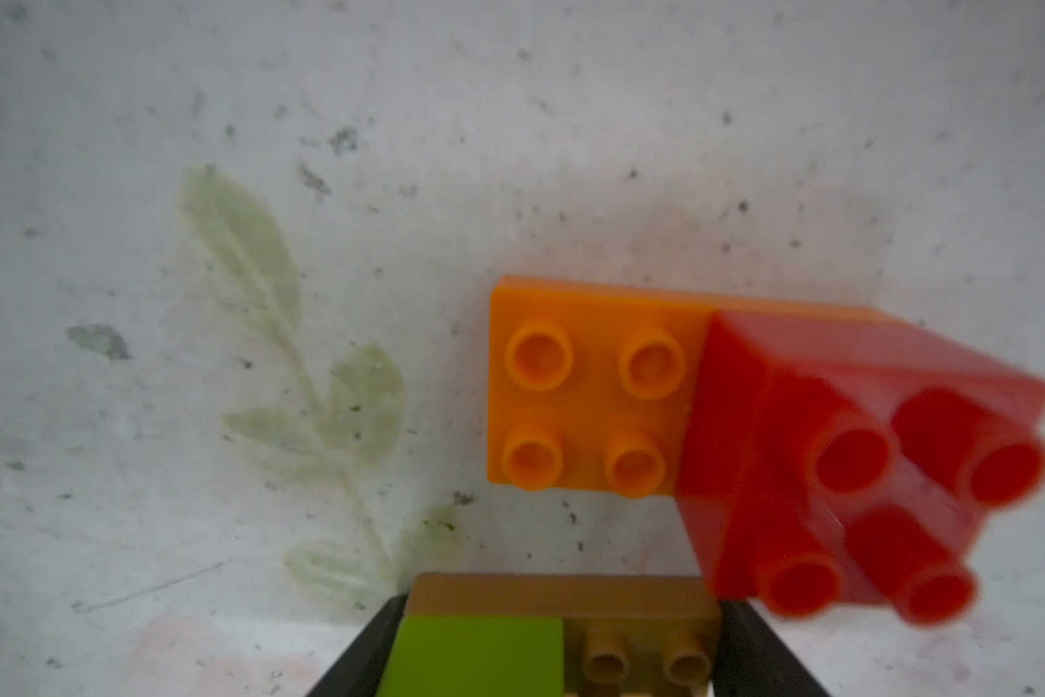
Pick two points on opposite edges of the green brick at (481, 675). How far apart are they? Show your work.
Real size ≈ 3.1 cm
Edge pixels: (383, 673), (562, 677)
Apparent size = √((562 − 383)² + (677 − 673)²) = 179 px
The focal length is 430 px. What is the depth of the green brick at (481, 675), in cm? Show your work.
Depth = focal length × real size ÷ apparent size = 430 × 3.1 ÷ 179 = 7.4 cm
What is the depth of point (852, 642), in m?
0.100
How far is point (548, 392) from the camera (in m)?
0.064
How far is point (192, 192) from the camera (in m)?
0.065
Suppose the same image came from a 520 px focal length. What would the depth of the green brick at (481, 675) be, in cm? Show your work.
Depth = focal length × real size ÷ apparent size = 520 × 3.1 ÷ 179 = 9.0 cm
